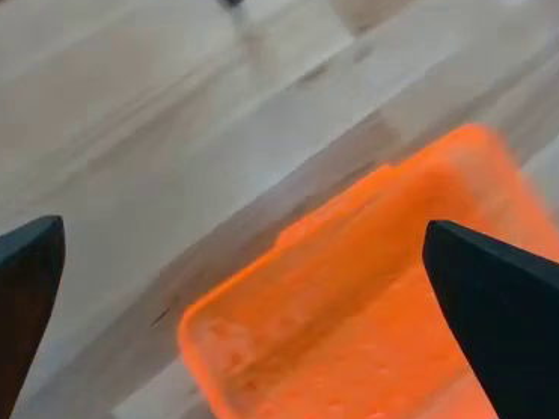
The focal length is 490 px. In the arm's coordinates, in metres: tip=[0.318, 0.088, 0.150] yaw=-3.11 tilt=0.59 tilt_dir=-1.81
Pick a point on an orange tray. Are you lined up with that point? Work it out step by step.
Orange tray: at (317, 341)
Spot straight below the gripper: (178, 259)
Gap right in the picture ~ 0.079 m
Gap up in the picture ~ -0.046 m
Picture right, in the arm's axes = (cos(yaw), sin(yaw)) = (cos(-3.11), sin(-3.11)) = (-1.000, -0.032)
Picture up, in the arm's axes = (-sin(yaw), cos(yaw)) = (0.032, -1.000)
Move = gap right * picture right + gap up * picture up = 0.079 * (-1.000, -0.032) + (-0.046) * (0.032, -1.000) = (-0.080, 0.043) m
Target = tip + move = (0.318, 0.088) + (-0.080, 0.043) = (0.238, 0.131) m
Length of the move = sqrt((-0.080)**2 + 0.043**2) = 0.091 m
Lined up (within 0.02 m)? 0.091 >= 0.02, so no
